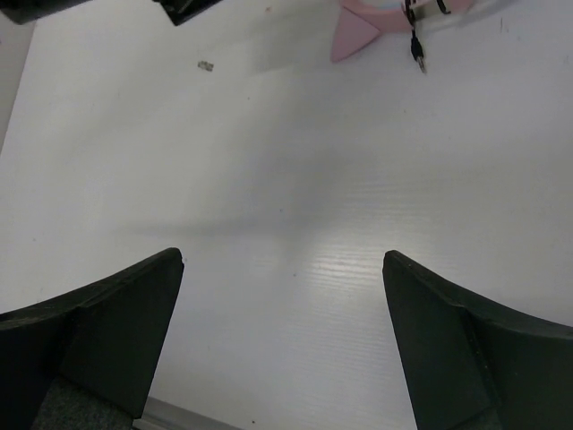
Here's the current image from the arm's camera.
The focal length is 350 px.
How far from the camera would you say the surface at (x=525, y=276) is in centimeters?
~22.9 centimeters.
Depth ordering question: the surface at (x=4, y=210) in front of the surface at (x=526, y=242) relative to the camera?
No.
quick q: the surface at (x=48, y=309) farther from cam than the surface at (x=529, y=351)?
Yes.
